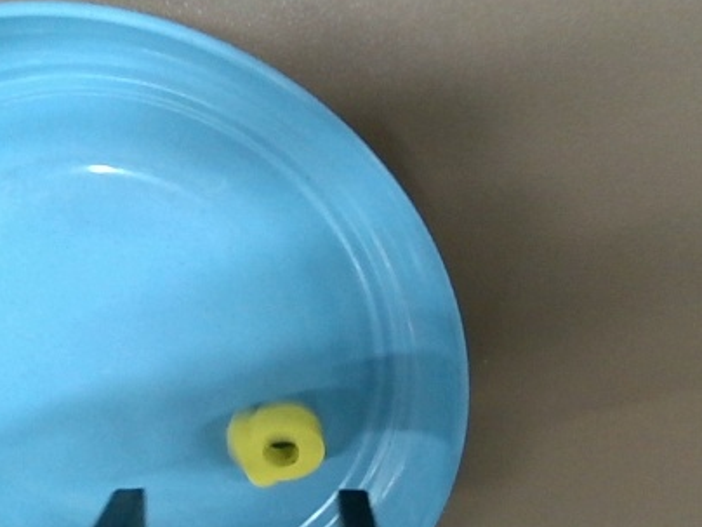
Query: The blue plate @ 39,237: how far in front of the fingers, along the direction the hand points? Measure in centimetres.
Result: Roughly 2.2 cm ahead of the tips.
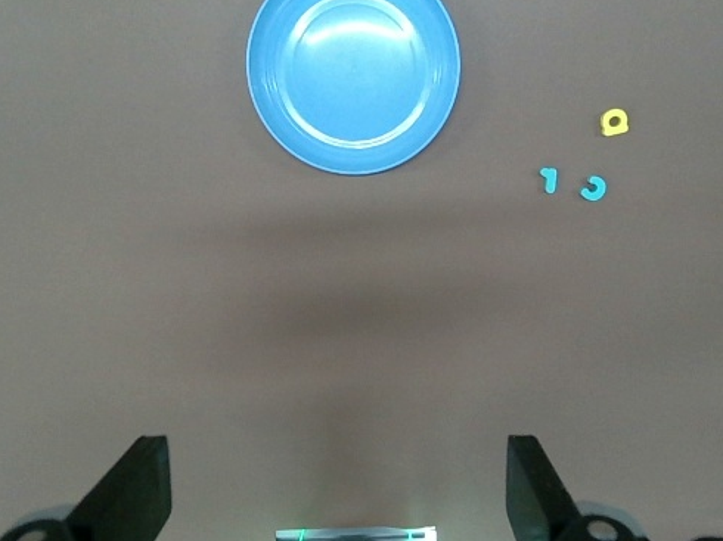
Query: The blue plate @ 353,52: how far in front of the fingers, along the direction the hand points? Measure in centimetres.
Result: Roughly 39.6 cm ahead of the tips.
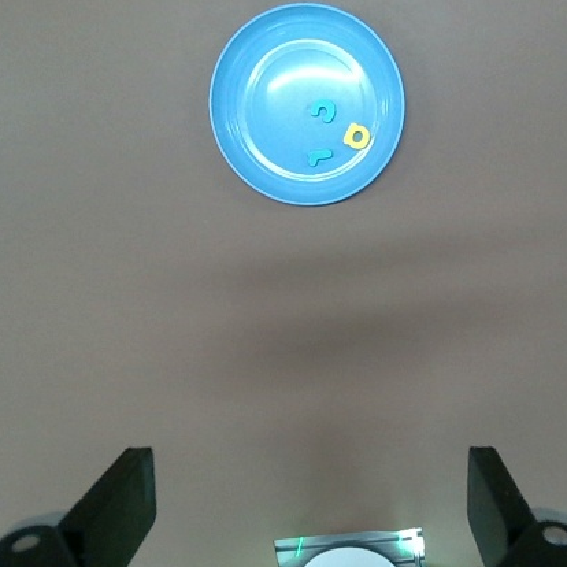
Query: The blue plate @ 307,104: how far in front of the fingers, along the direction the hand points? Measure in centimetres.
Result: Roughly 40.5 cm ahead of the tips.
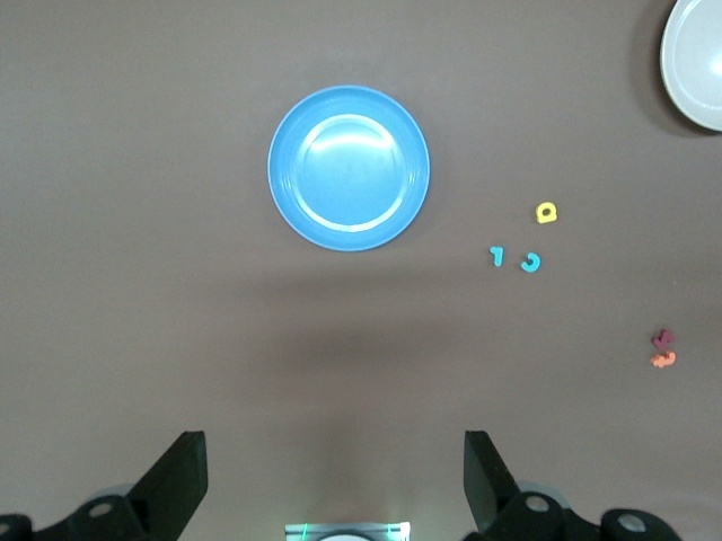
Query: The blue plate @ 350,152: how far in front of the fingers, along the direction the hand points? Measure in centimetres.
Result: Roughly 39.9 cm ahead of the tips.
